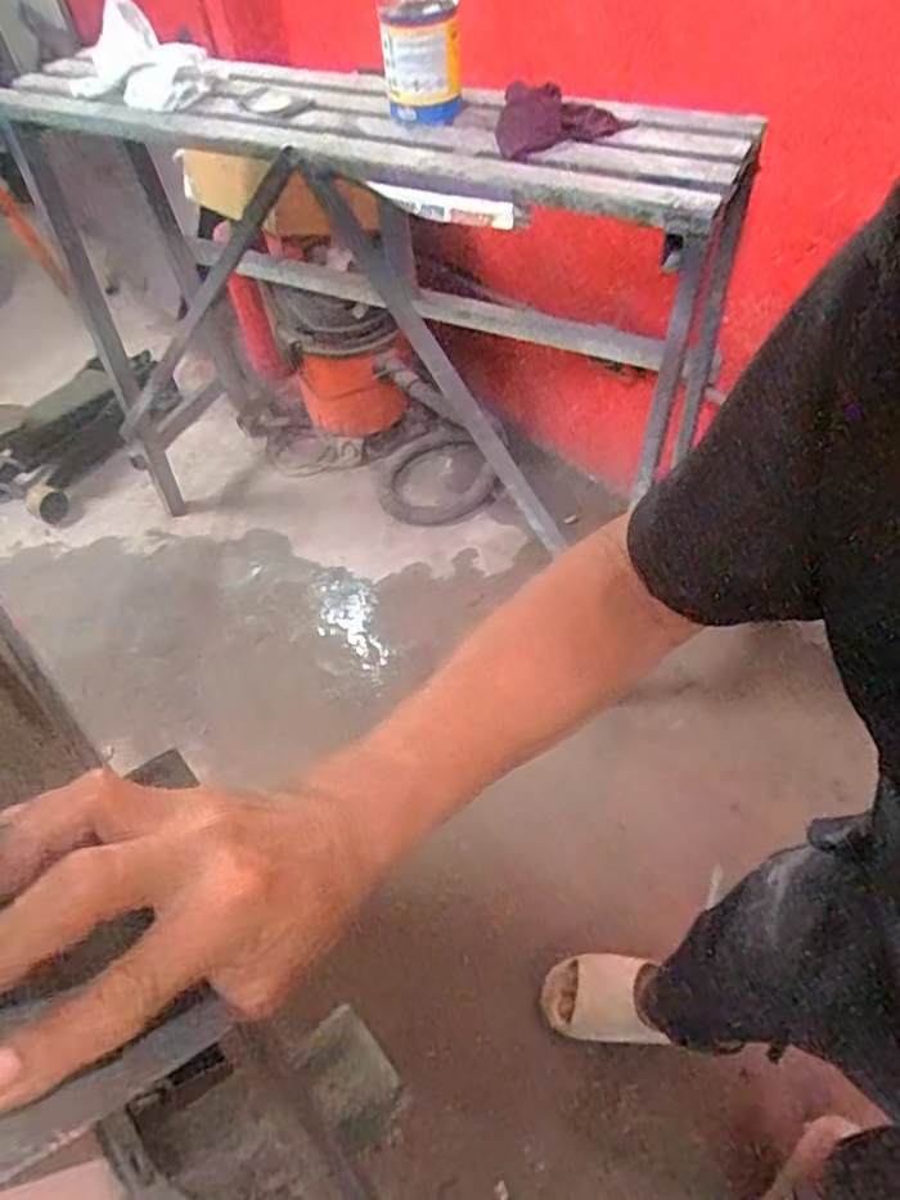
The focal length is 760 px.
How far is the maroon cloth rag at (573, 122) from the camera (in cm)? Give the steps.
Edges: (501, 156), (632, 121)
Actual size ≈ 18.6 cm
Size in the image = √((632 − 501)² + (156 − 121)²) = 136 px
Depth = focal length × actual size ÷ size in the image = 760 × 18.6 ÷ 136 = 103.9 cm
